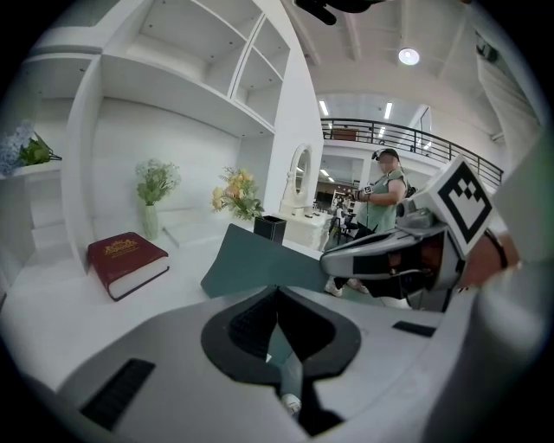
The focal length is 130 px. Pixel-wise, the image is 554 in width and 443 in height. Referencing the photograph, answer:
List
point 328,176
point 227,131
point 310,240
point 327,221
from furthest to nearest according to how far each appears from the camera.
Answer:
1. point 328,176
2. point 327,221
3. point 310,240
4. point 227,131

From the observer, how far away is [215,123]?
1.653 feet

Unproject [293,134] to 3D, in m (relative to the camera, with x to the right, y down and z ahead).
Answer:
(0.181, -0.913, 1.214)

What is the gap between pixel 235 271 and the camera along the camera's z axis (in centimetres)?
20.5

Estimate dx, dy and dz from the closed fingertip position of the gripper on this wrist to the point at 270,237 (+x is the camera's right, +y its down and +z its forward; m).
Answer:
(-0.029, 0.002, 0.340)

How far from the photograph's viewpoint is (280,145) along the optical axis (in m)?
1.071

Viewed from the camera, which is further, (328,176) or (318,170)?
(328,176)

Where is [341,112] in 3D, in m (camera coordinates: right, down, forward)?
(2.396, -4.030, 3.711)

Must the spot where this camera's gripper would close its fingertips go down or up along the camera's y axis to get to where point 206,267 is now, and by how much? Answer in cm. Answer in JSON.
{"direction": "down", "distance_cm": 7.3}

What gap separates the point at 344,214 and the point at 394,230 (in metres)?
3.442

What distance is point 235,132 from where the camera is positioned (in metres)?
0.619

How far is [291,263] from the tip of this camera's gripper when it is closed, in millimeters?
53

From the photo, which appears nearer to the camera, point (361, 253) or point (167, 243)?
point (361, 253)

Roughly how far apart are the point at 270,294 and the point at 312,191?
2.264 m

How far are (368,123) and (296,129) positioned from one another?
3950 mm

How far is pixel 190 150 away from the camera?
494mm

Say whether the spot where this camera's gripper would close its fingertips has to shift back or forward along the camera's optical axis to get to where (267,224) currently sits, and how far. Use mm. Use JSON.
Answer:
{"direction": "forward", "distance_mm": 340}

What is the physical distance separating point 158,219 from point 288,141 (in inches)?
48.52

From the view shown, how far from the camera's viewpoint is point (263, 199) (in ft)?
2.200

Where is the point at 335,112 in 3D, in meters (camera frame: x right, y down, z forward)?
(2.200, -4.113, 3.799)

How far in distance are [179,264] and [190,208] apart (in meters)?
0.371

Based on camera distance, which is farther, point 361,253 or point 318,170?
point 318,170

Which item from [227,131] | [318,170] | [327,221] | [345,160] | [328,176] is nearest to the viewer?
[227,131]

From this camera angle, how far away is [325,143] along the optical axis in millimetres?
3653

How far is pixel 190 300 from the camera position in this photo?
21.1 cm

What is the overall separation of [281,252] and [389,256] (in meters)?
0.122

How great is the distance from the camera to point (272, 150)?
0.611 meters
